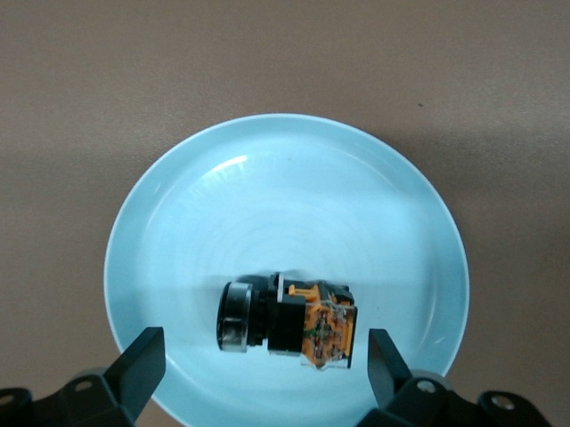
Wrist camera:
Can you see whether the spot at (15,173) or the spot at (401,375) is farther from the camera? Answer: the spot at (15,173)
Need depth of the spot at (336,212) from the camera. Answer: 180 mm
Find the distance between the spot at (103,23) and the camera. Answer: 176 mm
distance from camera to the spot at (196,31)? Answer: 173 mm
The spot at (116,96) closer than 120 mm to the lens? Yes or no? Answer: no
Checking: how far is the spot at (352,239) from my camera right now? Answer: 182 mm
